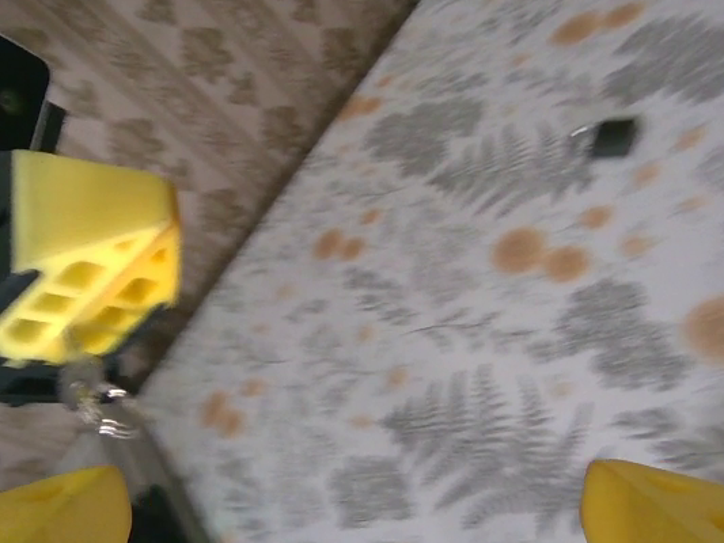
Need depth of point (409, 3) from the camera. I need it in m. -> around 0.804 m
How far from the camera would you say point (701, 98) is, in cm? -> around 37.0 cm
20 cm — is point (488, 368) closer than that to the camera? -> no
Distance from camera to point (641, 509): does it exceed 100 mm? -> no
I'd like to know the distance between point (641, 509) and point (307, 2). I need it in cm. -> around 75.6 cm
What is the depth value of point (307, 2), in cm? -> around 71.2 cm
